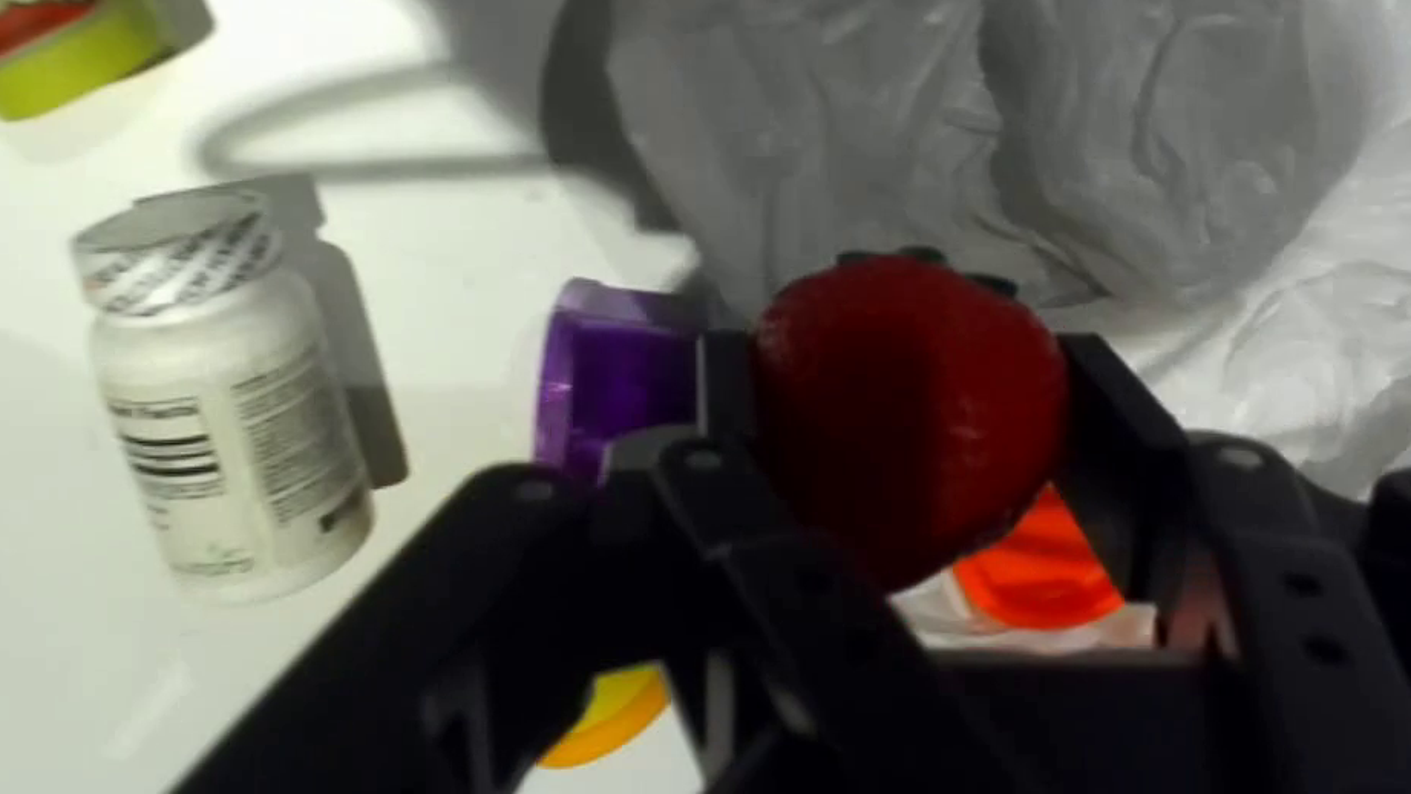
Lengthwise, the white bottle comes in at around 9cm.
